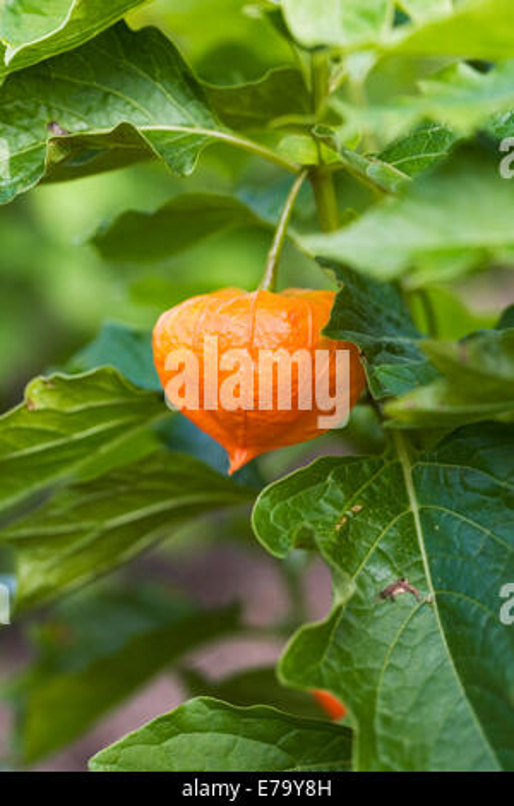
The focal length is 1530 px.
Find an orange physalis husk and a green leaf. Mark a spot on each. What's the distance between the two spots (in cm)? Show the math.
Orange physalis husk: at (254, 336), depth ≈ 35.6 cm
Green leaf: at (227, 743), depth ≈ 37.0 cm
Offset in the image plane ≈ 9.8 cm
Depth offset = 37.0 − 35.6 = 1.4 cm
Straight-line distance = √(offset in the image plane² + depth offset²) = √(9.8² + 1.4²) = 9.9 cm
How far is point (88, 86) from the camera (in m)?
0.38
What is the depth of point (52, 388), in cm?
41.6
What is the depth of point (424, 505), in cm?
37.3
